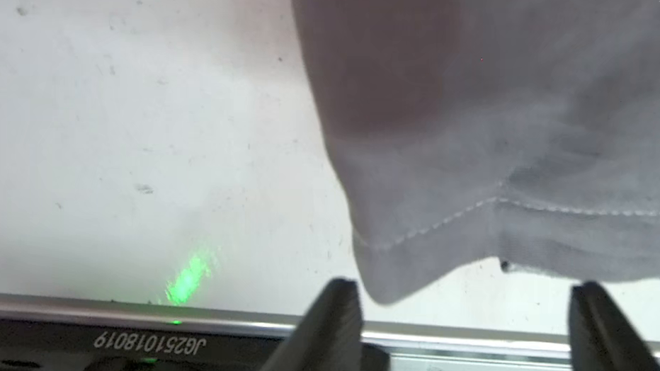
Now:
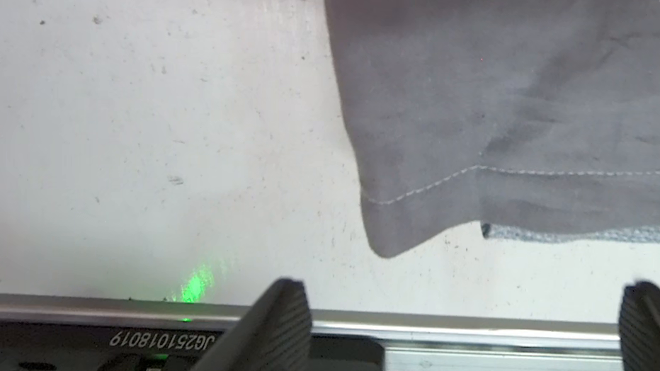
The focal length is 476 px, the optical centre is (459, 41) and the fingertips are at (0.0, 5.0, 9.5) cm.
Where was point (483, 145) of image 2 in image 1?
[505, 175]
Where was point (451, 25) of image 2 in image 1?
[465, 34]
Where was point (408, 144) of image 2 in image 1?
[409, 181]
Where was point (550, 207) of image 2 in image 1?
[586, 250]
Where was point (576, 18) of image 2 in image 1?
[639, 26]
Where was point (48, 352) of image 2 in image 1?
[30, 351]
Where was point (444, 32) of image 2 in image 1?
[455, 43]
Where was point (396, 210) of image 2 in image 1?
[395, 255]
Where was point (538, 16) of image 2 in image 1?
[585, 23]
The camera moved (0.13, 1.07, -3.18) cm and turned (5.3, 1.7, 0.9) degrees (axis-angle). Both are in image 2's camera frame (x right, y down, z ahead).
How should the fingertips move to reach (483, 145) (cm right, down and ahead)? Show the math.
Match in image 1: (505, 175)
Lens distortion: small
Without the rotation = (505, 175) rotated by (-5.3, -1.7, -0.9) degrees = (494, 223)
Disparity in y = 223 - 145 = 78 px
Pixels from centre = 223 - 41 = 182 px
Depth = (focal length × move down - pixels from centre × move ahead) / disparity = (476 × 1.07 - 182 × (-3.18)) / 78 = (509.32 - (-578.76)) / 78 = 1088.08 / 78 = 13.9 cm
Right of the camera ≈ 0.7 cm
Down from the camera ≈ 2.9 cm
From the fingertips = (right, down, depth) - fingertips = (0.7, 2.9, 13.9) - (0.0, 5.0, 9.5) = (0.7, -2.1, 4.4) cm
Would the fingertips close on that exact spot? no
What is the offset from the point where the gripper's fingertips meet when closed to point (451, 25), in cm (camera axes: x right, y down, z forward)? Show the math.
Match in image 1: (465, 34)
Lens distortion: small
Without the rotation = (465, 34) rotated by (-5.3, -1.7, -0.9) degrees = (451, 78)
Disparity in y = 78 - 25 = 53 px
Pixels from centre = 78 - 41 = 37 px
Depth = (focal length × move down - pixels from centre × move ahead) / disparity = (476 × 1.07 - 37 × (-3.18)) / 53 = (509.32 - (-117.66)) / 53 = 626.98 / 53 = 11.8 cm
Right of the camera = (x - centre x) × depth / focal length = (451 - 459) × 11.8 / 476 = -0.2 cm
Down from the camera = (y - centre y) × depth / focal length = (25 - 41) × 11.8 / 476 = -0.4 cm
From the fingertips = (right, down, depth) - fingertips = (-0.2, -0.4, 11.8) - (0.0, 5.0, 9.5) = (-0.2, -5.4, 2.3) cm
Would the fingertips close on that exact spot? no
